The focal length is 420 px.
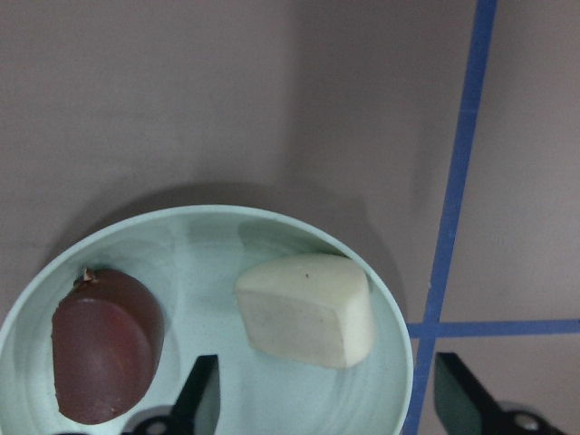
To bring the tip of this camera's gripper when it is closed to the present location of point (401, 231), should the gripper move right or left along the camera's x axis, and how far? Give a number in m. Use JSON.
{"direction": "right", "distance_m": 0.044}

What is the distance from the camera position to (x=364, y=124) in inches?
7.82

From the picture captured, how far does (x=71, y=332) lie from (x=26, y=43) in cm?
11.7

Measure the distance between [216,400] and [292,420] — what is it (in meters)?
0.110

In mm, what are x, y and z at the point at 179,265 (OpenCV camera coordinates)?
(-55, 23, 201)

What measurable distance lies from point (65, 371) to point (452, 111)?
20.6cm

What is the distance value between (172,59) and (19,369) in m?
0.156

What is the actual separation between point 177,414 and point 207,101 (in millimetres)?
127

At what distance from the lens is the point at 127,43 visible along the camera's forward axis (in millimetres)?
174

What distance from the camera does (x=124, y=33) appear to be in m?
0.172

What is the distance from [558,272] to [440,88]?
0.431 ft

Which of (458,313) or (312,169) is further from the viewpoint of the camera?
(458,313)

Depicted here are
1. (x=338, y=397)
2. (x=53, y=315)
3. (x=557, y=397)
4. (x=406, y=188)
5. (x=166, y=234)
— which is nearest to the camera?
(x=53, y=315)

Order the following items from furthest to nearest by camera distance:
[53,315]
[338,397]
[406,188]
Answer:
[338,397] > [406,188] > [53,315]

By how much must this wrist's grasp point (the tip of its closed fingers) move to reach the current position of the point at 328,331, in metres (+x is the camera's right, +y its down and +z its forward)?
(0.002, -0.011, 0.013)

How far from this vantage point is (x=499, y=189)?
0.720 ft

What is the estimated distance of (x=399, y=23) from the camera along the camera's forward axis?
188 millimetres

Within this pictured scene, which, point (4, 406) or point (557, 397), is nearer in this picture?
point (4, 406)

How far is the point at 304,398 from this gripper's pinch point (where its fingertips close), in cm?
8.6

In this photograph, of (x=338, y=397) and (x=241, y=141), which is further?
(x=338, y=397)

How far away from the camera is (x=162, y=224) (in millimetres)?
181

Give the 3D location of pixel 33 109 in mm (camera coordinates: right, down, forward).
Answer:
(-110, -45, 176)

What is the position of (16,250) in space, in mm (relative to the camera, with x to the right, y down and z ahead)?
(-127, 15, 191)

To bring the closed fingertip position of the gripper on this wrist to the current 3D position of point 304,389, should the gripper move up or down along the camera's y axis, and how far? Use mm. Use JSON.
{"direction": "down", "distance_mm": 37}

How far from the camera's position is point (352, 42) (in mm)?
187

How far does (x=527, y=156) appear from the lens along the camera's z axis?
0.216 m

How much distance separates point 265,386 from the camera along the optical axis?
229 millimetres
